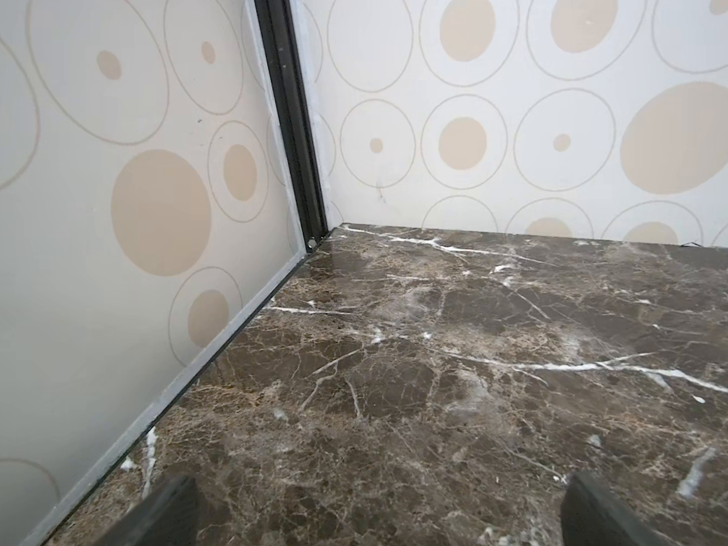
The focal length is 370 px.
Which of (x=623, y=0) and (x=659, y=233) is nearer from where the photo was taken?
(x=623, y=0)

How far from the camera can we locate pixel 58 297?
27.0 centimetres

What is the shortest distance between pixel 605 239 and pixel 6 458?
21.94 inches

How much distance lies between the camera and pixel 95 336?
0.295 meters

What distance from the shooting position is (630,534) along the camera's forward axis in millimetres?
68

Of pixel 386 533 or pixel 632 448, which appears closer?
pixel 386 533

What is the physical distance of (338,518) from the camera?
201mm

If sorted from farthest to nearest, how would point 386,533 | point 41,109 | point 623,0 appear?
1. point 623,0
2. point 41,109
3. point 386,533

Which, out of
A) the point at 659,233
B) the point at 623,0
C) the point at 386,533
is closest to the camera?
the point at 386,533

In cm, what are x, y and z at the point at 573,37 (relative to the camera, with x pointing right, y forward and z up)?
(21.3, 37.2, 22.2)

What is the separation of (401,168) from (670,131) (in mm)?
296

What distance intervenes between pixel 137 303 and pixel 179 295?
4.4 cm

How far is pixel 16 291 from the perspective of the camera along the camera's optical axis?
0.811 feet

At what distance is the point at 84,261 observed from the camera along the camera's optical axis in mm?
285

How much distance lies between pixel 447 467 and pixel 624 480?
0.321 feet

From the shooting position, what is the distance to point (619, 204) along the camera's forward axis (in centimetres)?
42.2

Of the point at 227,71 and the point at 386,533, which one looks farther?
the point at 227,71

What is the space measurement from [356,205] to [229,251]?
19.4 cm

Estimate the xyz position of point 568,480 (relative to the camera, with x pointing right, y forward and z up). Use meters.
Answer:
(0.117, 0.201, -0.111)

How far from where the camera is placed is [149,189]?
33.0 cm

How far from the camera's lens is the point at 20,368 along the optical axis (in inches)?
9.91

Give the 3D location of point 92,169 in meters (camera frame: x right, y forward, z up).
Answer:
(-0.201, 0.286, 0.071)

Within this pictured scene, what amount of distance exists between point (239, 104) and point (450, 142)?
249 millimetres
